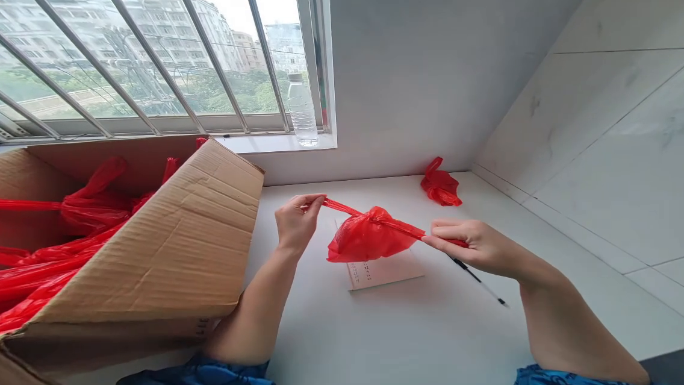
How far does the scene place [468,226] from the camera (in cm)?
23.6

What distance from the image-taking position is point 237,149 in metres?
0.687

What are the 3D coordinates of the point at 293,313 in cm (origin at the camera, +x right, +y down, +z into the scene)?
(-8.3, 27.6, 34.9)

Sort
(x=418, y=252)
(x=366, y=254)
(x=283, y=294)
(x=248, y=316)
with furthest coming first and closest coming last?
(x=418, y=252)
(x=366, y=254)
(x=283, y=294)
(x=248, y=316)

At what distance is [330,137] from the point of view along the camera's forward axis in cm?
62.0

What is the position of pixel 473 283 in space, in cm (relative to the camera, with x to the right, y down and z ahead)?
(25.6, 23.3, 36.5)

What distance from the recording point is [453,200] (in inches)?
19.16

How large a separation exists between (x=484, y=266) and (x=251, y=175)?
1.570 feet

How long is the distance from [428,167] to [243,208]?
59.4 cm

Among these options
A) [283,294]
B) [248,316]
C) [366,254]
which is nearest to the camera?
[248,316]

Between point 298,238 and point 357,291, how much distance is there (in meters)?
0.185

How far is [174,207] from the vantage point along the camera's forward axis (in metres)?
0.265

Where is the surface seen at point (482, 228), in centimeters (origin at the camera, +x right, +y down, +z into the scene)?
(17.5, 5.9, 22.9)

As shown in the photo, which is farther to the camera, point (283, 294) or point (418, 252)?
point (418, 252)

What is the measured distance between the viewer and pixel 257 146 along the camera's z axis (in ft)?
2.239

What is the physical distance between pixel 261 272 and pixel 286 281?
4.1 cm

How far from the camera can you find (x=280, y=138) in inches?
26.14

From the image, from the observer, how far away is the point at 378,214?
0.310 metres

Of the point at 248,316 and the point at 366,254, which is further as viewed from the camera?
the point at 366,254

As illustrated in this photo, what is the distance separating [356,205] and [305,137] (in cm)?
73.7

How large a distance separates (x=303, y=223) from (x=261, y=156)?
533 mm

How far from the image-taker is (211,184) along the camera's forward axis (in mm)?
343
